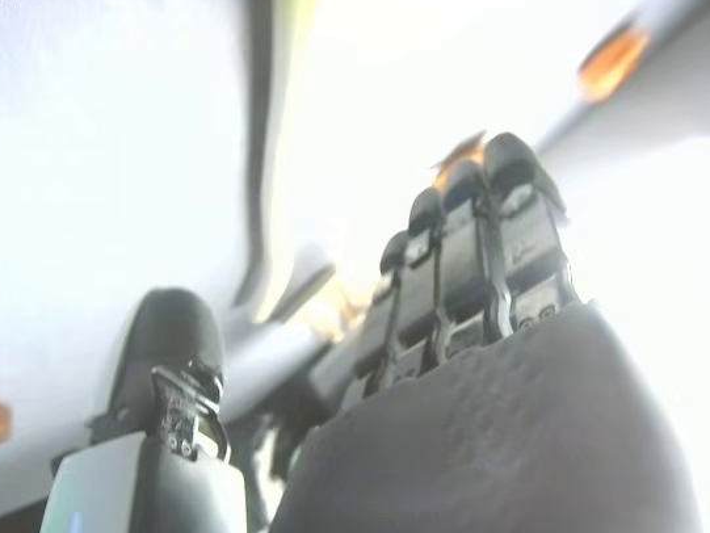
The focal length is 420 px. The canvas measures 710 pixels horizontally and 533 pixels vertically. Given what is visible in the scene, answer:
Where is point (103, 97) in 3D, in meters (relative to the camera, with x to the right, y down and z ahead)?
(-0.091, -0.061, 0.163)

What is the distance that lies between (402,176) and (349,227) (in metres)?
0.063

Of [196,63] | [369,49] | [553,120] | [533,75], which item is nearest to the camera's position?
[196,63]

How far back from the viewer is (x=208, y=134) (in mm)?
202

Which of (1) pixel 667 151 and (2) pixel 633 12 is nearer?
(2) pixel 633 12

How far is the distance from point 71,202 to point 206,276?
12.3 cm

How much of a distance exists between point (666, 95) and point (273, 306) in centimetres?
42.6

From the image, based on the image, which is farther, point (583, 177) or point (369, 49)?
point (583, 177)

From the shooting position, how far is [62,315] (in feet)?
0.869

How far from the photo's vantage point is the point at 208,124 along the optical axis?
19.7 centimetres

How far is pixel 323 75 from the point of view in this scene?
20.5 cm

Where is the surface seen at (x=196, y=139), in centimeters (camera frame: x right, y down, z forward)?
(-7.1, -5.7, 20.1)

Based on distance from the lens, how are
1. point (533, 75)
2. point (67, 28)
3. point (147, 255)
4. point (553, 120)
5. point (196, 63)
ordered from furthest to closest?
point (553, 120), point (533, 75), point (147, 255), point (196, 63), point (67, 28)

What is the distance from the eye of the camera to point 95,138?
175mm

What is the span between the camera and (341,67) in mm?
207

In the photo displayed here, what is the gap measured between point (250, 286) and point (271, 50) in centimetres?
22.2

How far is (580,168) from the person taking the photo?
434mm

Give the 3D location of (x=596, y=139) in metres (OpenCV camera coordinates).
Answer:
(0.244, -0.128, 0.425)

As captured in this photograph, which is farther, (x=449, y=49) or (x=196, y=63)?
(x=449, y=49)

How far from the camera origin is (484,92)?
0.946 feet

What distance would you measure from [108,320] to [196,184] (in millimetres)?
138

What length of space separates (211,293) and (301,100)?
187 millimetres

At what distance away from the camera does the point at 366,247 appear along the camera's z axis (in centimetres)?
41.7
